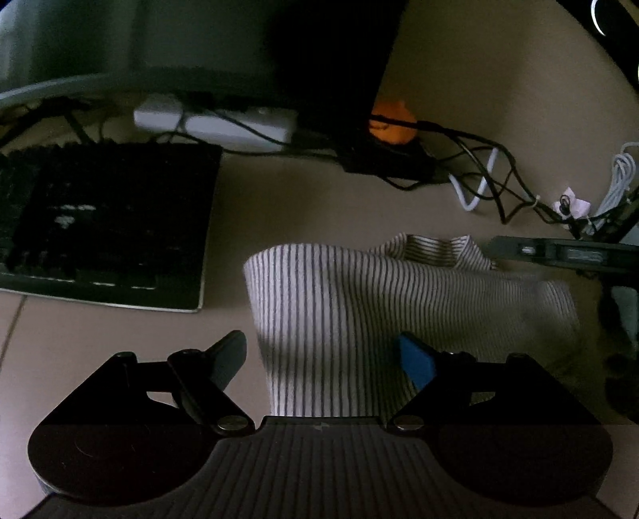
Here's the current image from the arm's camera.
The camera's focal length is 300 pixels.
Input: Based on this photo, what's the distance between the surface at x=411, y=92 and the surface at x=293, y=145?
Output: 0.151 m
Input: What's the length of the vector from the surface at x=292, y=101 to the surface at x=290, y=145?
Output: 0.103 m
Input: which is deeper the surface at x=442, y=494 or the surface at x=484, y=64
Output: the surface at x=484, y=64
